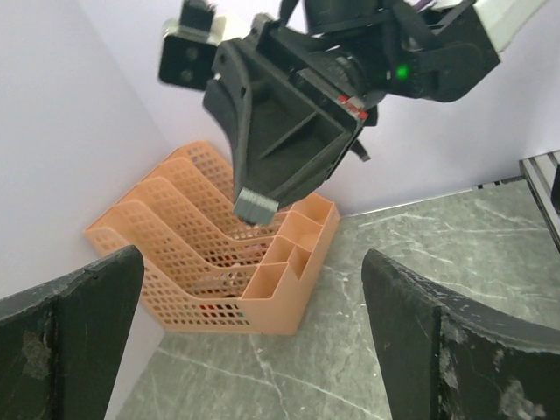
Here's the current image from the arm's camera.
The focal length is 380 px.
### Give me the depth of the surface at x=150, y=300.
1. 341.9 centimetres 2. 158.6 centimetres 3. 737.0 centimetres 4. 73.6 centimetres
4

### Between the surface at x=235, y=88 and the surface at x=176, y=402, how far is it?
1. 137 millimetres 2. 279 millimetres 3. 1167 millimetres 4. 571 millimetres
4

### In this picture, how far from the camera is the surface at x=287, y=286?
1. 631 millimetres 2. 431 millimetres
1

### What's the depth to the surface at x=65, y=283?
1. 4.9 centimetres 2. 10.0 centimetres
2

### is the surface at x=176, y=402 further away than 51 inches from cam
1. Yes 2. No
2

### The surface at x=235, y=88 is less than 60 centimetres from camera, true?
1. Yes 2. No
1

